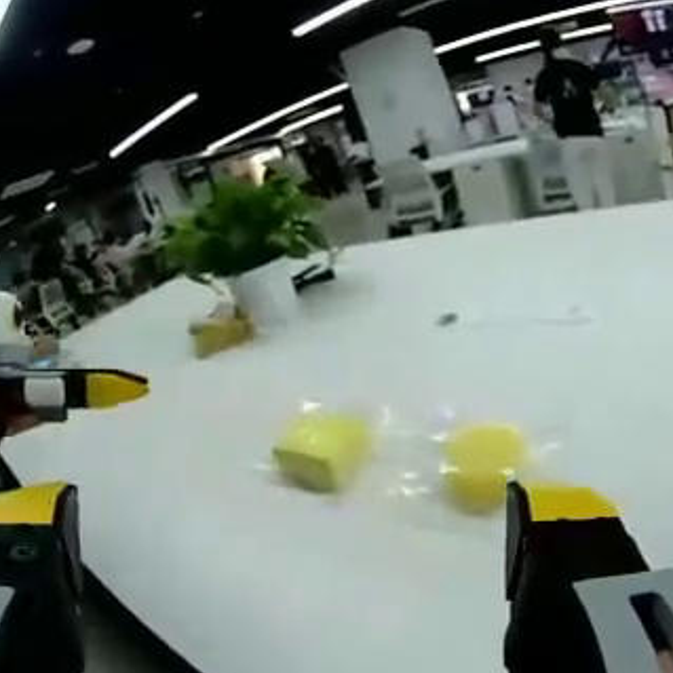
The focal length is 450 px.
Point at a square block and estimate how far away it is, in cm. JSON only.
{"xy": [323, 446], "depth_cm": 42.1}
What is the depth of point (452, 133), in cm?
515.8
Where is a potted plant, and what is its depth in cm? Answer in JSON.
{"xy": [247, 228], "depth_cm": 92.6}
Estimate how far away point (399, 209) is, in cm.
364.7
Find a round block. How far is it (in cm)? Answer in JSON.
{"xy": [479, 460], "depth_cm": 32.3}
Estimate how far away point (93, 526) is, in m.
0.457
